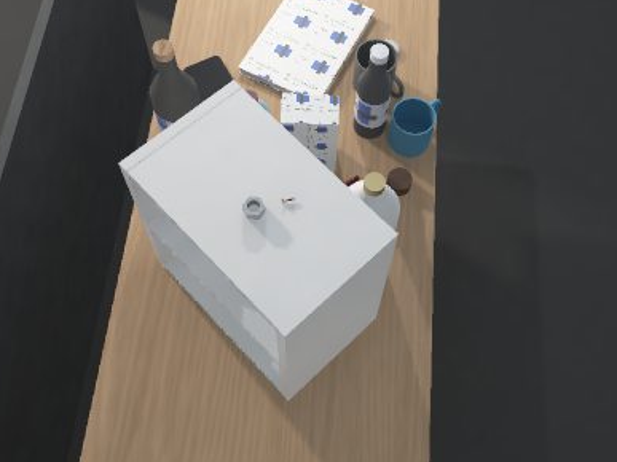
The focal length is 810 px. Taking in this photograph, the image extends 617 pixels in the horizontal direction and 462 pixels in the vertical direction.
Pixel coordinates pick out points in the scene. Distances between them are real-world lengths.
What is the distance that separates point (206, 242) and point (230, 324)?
1.089 ft

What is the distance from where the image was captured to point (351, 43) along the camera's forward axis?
1566 mm

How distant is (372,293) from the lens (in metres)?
1.193

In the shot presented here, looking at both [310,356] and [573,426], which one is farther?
[573,426]

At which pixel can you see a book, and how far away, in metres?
[306,40], 1.567 metres

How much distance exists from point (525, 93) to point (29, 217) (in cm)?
141.0

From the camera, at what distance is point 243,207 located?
41.09 inches

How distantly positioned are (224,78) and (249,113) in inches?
17.86

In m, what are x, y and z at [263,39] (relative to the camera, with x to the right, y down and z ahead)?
(-0.087, -0.372, 1.567)

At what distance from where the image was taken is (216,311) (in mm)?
1347

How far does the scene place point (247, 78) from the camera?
5.091 ft

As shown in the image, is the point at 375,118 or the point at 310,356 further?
the point at 375,118

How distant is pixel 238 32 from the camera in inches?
62.83

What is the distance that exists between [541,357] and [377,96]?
912 millimetres

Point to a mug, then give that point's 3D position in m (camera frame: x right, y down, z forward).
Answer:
[413, 121], at (0.197, -0.205, 1.511)

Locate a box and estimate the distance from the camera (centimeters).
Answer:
(313, 123), 131.8 centimeters

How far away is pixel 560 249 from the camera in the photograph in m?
2.073

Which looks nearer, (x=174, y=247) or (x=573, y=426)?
(x=174, y=247)

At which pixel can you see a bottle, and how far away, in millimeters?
[373, 94], 1370 millimeters

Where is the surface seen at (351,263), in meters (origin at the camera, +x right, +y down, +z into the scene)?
(0.054, 0.041, 1.025)

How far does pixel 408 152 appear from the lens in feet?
4.814
